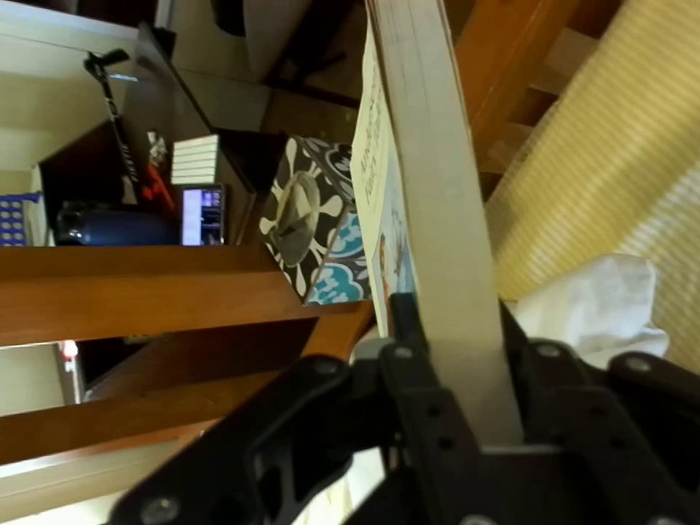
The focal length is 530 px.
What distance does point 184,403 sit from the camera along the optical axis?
0.743 metres

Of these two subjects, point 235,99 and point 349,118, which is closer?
point 349,118

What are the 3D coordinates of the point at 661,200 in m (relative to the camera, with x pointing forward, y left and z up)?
(0.444, -0.259, 0.051)

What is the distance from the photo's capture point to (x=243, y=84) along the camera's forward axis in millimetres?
2261

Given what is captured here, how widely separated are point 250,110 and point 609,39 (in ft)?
6.632

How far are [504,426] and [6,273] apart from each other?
0.374 m

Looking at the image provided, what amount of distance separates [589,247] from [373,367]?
425 millimetres

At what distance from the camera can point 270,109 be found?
2.342 meters

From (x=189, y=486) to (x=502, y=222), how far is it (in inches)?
20.92

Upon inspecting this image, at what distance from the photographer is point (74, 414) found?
0.669 m

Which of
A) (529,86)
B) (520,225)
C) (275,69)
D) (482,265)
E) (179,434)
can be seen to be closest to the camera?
(482,265)

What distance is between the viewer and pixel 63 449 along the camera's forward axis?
2.074ft

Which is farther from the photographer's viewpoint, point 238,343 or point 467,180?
point 238,343

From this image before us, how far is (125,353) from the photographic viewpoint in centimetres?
148.7

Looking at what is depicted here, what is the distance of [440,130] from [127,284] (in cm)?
34.7

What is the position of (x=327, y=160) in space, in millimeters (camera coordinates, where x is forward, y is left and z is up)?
(468, 20, 90)

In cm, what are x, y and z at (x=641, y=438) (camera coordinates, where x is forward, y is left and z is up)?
(9.0, -4.9, -3.0)

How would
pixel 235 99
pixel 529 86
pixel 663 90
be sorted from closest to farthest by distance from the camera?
pixel 663 90 < pixel 529 86 < pixel 235 99

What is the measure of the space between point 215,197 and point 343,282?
0.873m

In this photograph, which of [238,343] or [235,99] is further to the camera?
[235,99]

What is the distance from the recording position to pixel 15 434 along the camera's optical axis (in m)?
0.620

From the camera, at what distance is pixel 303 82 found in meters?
2.057

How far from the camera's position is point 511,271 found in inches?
22.14
